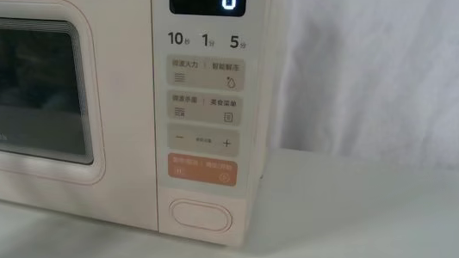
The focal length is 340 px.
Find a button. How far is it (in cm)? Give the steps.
Location: (201, 215)
Edges: (170, 210), (232, 220)
Size in pixels = sqrt((232 - 170)^2 + (220 - 210)^2) = 63 px
True size: about 5.7 cm
Depth = focal length * true size / size in pixels = 340 * 5.7 / 63 = 30.8 cm
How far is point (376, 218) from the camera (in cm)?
38.1
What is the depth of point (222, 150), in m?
0.270
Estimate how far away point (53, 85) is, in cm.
29.3
